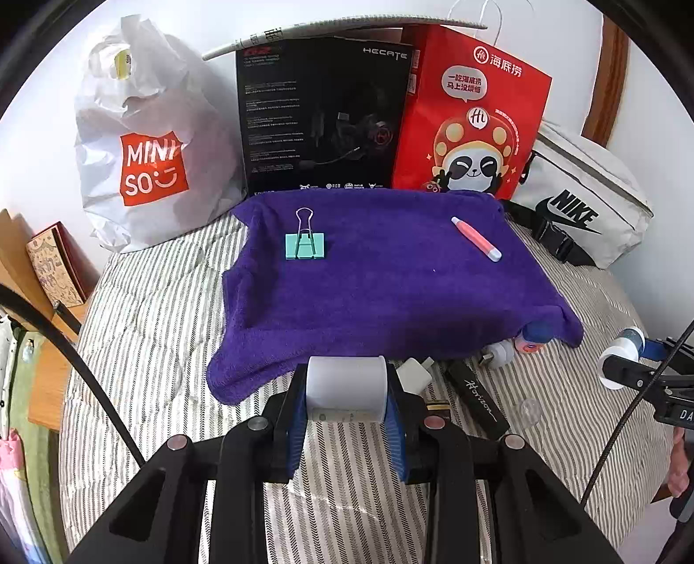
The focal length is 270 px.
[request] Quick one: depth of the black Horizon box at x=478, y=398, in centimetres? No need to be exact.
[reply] Approx. 19 centimetres.
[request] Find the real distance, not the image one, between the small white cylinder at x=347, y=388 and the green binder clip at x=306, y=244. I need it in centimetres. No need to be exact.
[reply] Approx. 21 centimetres.
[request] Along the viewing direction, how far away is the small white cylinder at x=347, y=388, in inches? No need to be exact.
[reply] Approx. 4 inches.
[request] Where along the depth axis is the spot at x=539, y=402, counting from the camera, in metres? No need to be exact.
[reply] Approx. 0.19 metres.
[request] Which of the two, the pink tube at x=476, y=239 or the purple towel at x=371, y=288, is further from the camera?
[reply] The pink tube.
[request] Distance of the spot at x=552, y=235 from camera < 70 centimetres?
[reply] Yes.
